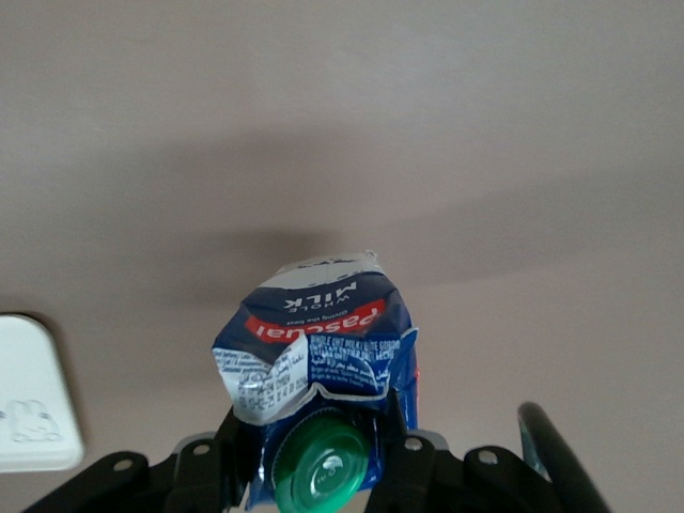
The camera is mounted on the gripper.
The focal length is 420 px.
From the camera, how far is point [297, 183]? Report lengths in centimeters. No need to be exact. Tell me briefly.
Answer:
Along the camera's viewing axis, point [297, 183] is 41cm out.
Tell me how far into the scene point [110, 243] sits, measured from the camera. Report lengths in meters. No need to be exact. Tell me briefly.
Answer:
Point [110, 243] sits 0.43m from the camera.
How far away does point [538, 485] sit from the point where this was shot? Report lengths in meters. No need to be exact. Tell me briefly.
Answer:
The camera is separated from point [538, 485] by 0.10m.
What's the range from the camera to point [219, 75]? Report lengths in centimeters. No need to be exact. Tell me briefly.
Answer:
The camera sees point [219, 75] at a depth of 38cm.
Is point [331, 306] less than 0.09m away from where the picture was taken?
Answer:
No.
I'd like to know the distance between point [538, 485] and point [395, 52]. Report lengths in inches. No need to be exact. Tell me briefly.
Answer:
The distance separating point [538, 485] and point [395, 52] is roughly 14in.
